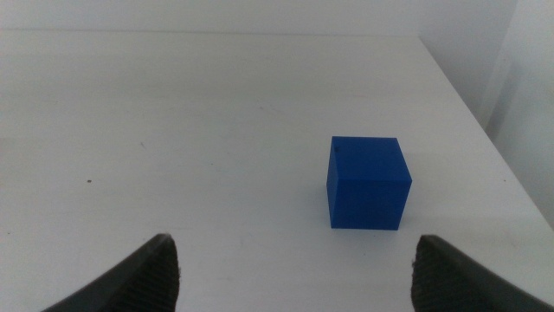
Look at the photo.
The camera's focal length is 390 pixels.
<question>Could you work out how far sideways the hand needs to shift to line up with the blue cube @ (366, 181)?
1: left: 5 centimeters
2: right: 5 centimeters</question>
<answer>2</answer>
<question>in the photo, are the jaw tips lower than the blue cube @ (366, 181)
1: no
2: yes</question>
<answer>2</answer>
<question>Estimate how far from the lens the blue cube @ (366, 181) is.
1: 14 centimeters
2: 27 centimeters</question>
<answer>2</answer>
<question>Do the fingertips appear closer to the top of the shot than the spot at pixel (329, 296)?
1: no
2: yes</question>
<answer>2</answer>
